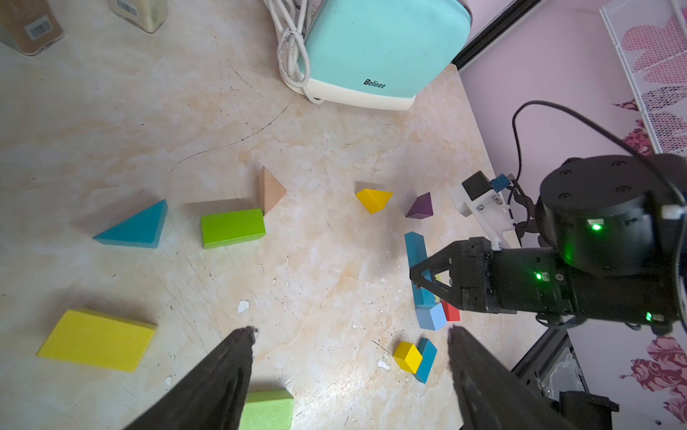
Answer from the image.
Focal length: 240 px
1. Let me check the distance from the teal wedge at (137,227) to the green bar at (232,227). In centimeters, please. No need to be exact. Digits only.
8
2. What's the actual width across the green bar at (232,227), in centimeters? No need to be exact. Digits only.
3
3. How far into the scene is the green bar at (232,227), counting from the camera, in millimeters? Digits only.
249
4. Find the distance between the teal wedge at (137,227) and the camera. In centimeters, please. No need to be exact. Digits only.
21
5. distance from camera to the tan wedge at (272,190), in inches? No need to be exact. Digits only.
11
